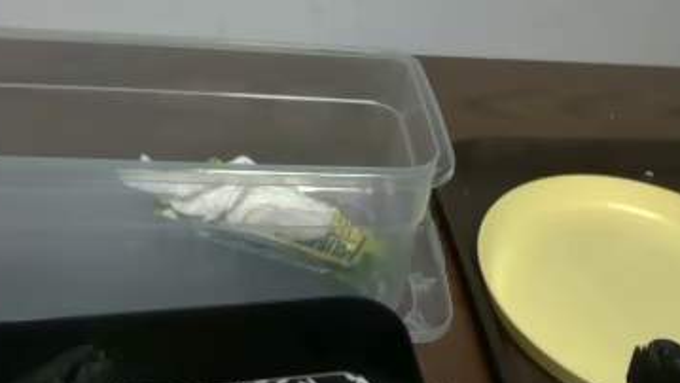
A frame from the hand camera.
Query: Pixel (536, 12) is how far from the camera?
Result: 584 millimetres
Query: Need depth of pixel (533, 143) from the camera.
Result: 453 millimetres
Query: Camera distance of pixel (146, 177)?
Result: 249 millimetres
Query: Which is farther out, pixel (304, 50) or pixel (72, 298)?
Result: pixel (304, 50)
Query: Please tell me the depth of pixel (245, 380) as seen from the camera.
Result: 281 millimetres
